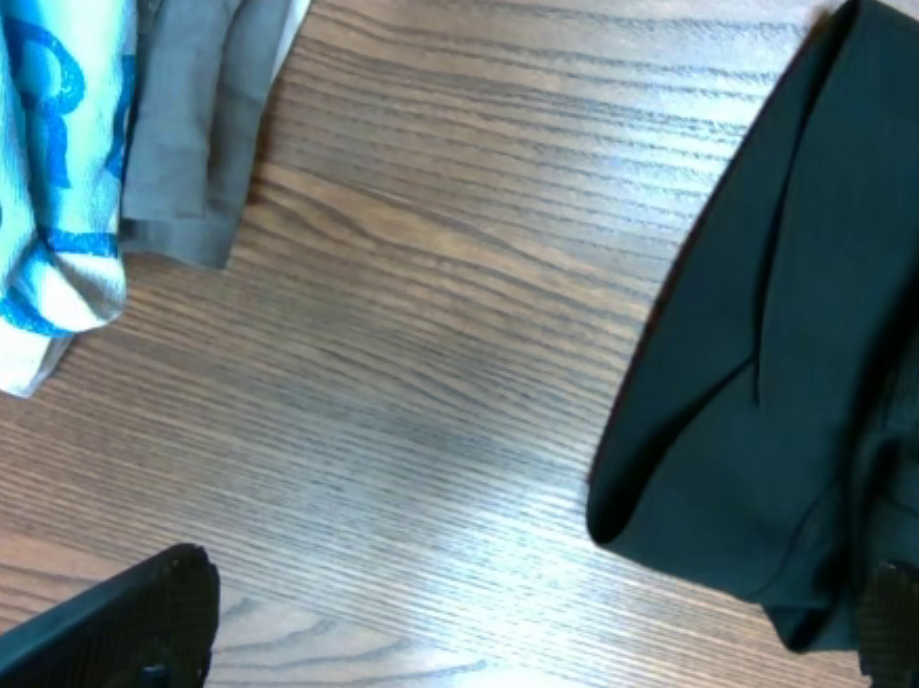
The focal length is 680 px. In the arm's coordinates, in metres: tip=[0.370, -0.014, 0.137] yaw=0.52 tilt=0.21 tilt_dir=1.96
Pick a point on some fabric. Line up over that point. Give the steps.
Fabric: at (915, 395)
Where the gripper would land: (530, 337)
Error right in the image ≈ 0.130 m
Error up in the image ≈ -0.016 m
Image right, in the arm's axes = (cos(yaw), sin(yaw)) = (cos(0.52), sin(0.52)) = (0.868, 0.497)
Image up, in the arm's axes = (-sin(yaw), cos(yaw)) = (-0.497, 0.868)
Move = error right × image right + error up × image up = 0.130 × (0.868, 0.497) + (-0.016) × (-0.497, 0.868) = (0.121, 0.051) m
Target = tip + move = (0.370, -0.014) + (0.121, 0.051) = (0.491, 0.037) m
Length of the move = √(0.121² + 0.051²) = 0.131 m
Lined up to begin with (within 0.02 m)? 0.131 ≥ 0.02, so no
